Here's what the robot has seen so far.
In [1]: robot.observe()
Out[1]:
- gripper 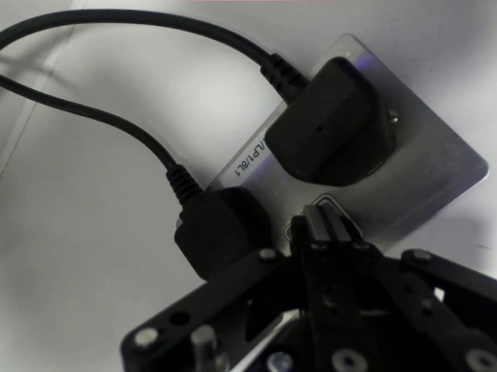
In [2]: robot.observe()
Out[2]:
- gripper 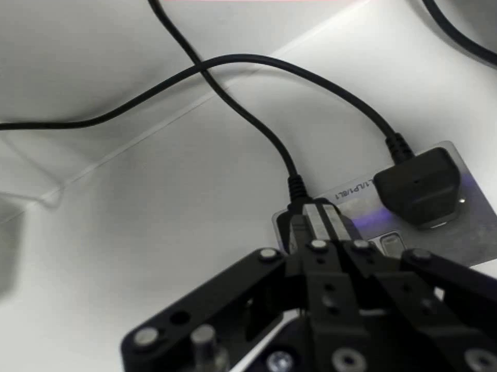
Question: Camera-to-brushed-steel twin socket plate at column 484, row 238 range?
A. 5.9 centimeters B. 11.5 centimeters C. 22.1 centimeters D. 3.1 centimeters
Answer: C.

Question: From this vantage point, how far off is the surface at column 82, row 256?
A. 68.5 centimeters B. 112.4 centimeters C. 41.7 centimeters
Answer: C.

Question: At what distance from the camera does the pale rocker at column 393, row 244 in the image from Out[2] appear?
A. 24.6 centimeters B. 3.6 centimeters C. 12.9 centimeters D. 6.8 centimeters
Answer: A.

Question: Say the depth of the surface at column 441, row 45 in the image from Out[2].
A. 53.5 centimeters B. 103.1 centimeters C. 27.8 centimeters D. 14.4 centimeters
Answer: C.

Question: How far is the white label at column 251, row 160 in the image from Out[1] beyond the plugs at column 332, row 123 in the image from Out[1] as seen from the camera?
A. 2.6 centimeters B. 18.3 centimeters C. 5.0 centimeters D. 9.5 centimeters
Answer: C.

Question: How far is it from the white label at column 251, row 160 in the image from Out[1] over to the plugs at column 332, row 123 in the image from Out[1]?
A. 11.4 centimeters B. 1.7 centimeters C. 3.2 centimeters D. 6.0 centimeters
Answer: D.

